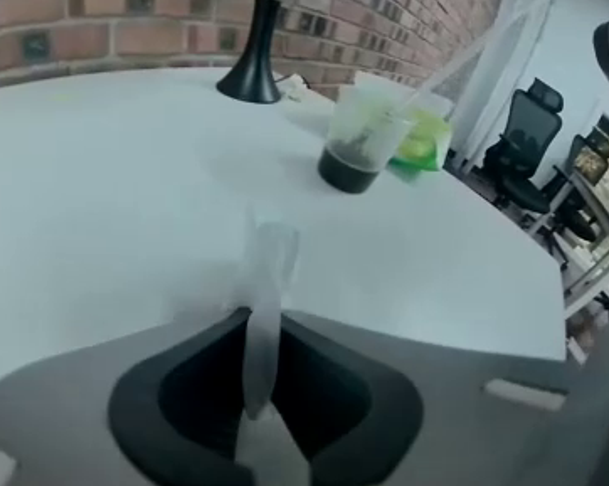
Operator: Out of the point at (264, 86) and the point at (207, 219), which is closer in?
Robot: The point at (207, 219), by the look of it.
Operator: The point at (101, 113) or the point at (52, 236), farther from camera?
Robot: The point at (101, 113) is farther.
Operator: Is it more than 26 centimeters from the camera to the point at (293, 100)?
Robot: yep
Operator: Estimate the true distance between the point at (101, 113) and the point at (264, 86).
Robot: My estimate is 20.7 centimeters.
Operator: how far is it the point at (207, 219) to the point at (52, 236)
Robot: About 9.3 centimeters, straight-line.
